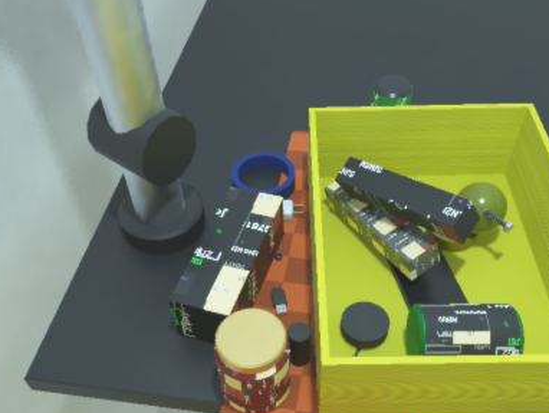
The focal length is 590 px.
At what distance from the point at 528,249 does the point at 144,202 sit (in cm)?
50.9

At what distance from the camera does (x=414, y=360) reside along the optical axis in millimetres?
527

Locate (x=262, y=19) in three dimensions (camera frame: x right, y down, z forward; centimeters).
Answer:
(-2.5, -37.1, 124.7)

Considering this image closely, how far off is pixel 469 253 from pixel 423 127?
0.612ft

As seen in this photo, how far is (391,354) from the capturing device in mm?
665

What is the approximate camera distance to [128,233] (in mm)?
786

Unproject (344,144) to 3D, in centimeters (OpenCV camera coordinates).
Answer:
(9.9, -8.5, 84.9)

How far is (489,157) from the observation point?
0.86 meters

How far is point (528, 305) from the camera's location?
2.325ft

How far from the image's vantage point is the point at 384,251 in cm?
74.2

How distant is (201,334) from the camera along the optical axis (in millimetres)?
680

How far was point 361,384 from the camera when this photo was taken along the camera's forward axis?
1.817 feet

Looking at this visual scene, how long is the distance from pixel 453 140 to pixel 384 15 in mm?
496
